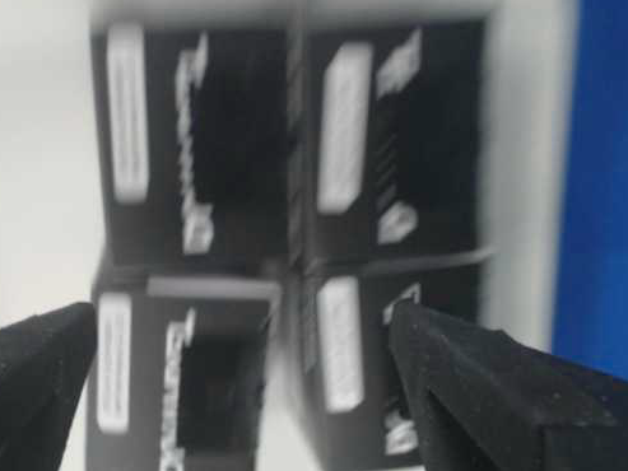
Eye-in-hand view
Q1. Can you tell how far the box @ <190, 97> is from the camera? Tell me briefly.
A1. Roughly 0.204 metres from the viewpoint.

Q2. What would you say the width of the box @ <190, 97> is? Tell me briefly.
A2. 0.048 metres or so.

